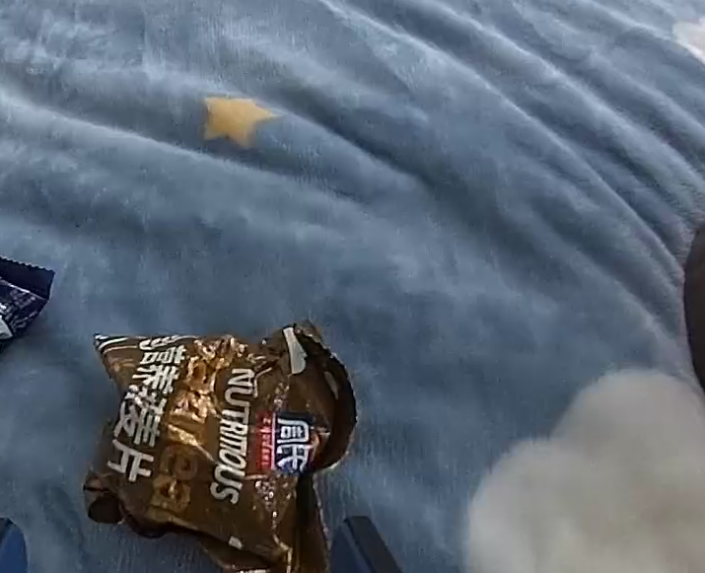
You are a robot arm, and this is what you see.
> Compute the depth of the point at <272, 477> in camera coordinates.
Estimated at 15.5 centimetres.
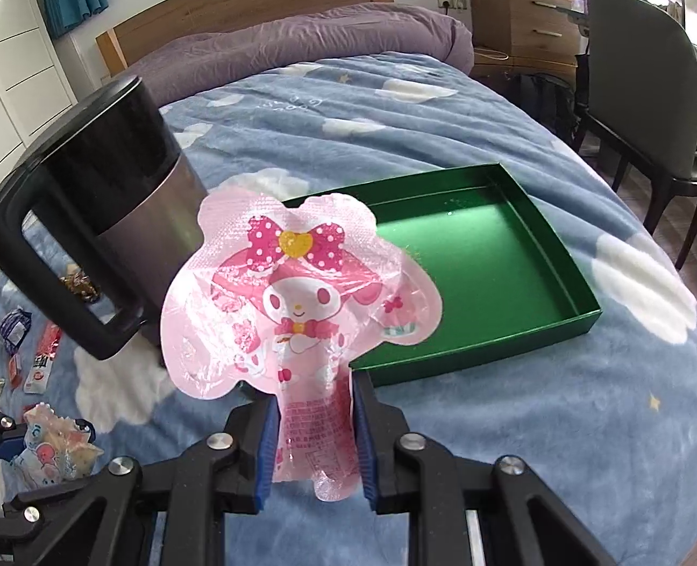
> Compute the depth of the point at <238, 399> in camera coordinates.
Estimated at 24.1 centimetres.
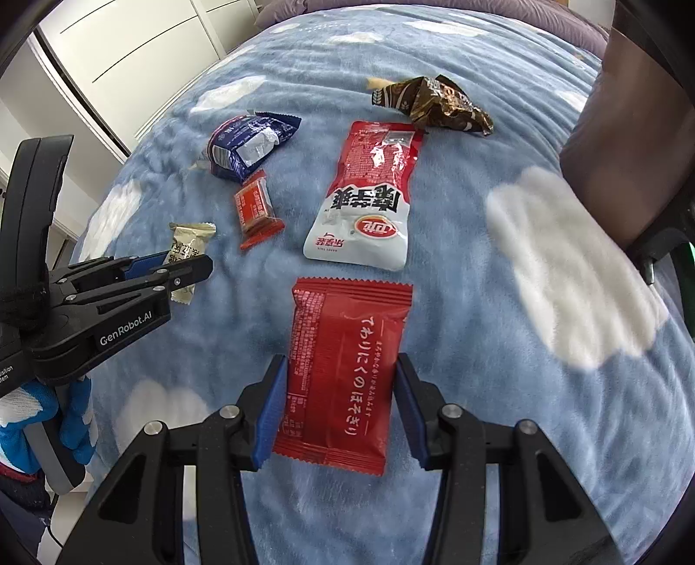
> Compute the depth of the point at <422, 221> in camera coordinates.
Estimated at 15.7 centimetres.
